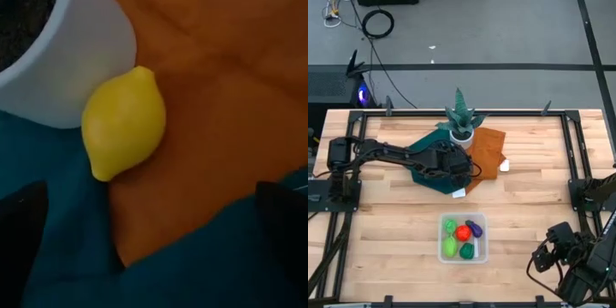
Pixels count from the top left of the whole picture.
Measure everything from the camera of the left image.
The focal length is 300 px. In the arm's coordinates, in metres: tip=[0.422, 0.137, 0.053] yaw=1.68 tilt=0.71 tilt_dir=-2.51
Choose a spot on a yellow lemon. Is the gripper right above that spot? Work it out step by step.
Yellow lemon: at (122, 123)
Where the gripper would land: (181, 205)
Offset right in the image: about -0.022 m
Offset up in the image: about 0.039 m
Image right, in the arm's axes = (cos(yaw), sin(yaw)) = (cos(1.68), sin(1.68)) = (-0.109, 0.994)
Image up, in the arm's axes = (-sin(yaw), cos(yaw)) = (-0.994, -0.109)
Move = offset right * image right + offset up * image up = -0.022 * (-0.109, 0.994) + 0.039 * (-0.994, -0.109) = (-0.036, -0.026) m
Target = tip + move = (0.422, 0.137) + (-0.036, -0.026) = (0.386, 0.111) m
Length of the move = sqrt((-0.036)^2 + (-0.026)^2) = 0.044 m
Lined up (within 0.02 m)? 0.044 >= 0.02, so no
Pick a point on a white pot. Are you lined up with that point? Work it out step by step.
White pot: at (37, 57)
Where the gripper would land: (181, 205)
Offset right in the image: about -0.043 m
Offset up in the image: about 0.058 m
Image right, in the arm's axes = (cos(yaw), sin(yaw)) = (cos(1.68), sin(1.68)) = (-0.109, 0.994)
Image up, in the arm's axes = (-sin(yaw), cos(yaw)) = (-0.994, -0.109)
Move = offset right * image right + offset up * image up = -0.043 * (-0.109, 0.994) + 0.058 * (-0.994, -0.109) = (-0.053, -0.049) m
Target = tip + move = (0.422, 0.137) + (-0.053, -0.049) = (0.369, 0.088) m
Length of the move = sqrt((-0.053)^2 + (-0.049)^2) = 0.072 m
Lined up (within 0.02 m)? 0.072 >= 0.02, so no
